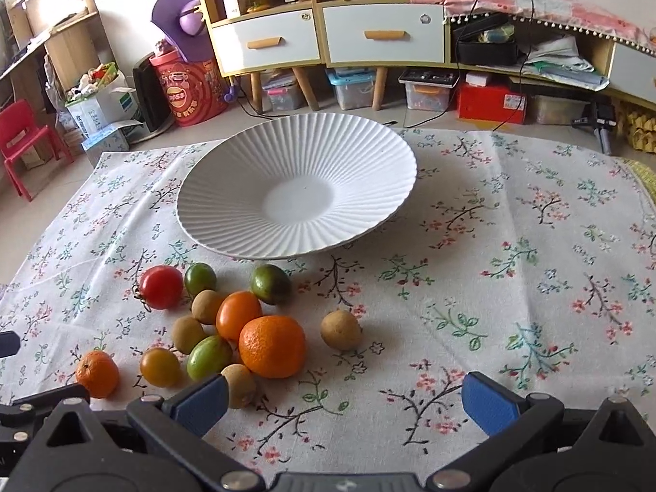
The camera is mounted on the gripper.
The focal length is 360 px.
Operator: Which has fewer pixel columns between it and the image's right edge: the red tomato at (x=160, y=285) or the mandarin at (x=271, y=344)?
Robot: The mandarin
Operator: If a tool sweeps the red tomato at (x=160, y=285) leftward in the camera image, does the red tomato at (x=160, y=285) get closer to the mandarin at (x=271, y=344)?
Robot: No
